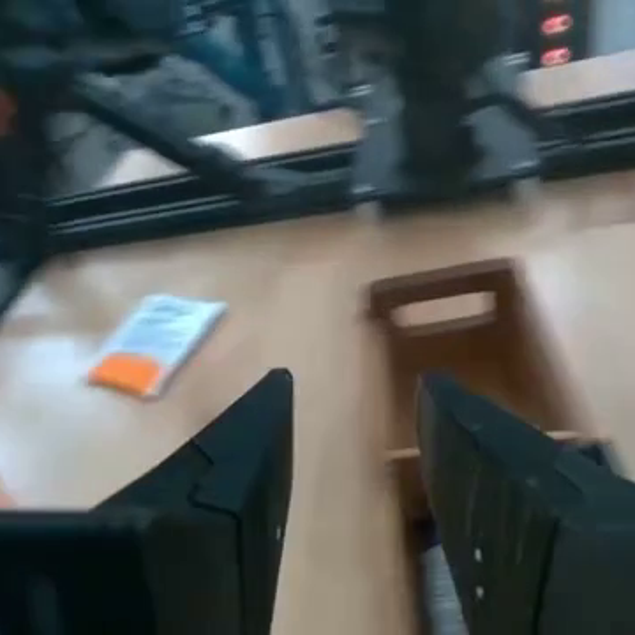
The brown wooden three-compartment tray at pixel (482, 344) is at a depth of 27.2 centimeters.
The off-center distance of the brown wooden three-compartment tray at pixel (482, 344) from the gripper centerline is 7.6 centimeters to the right.
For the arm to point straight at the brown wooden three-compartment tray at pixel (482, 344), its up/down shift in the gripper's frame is 5.3 centimeters down.
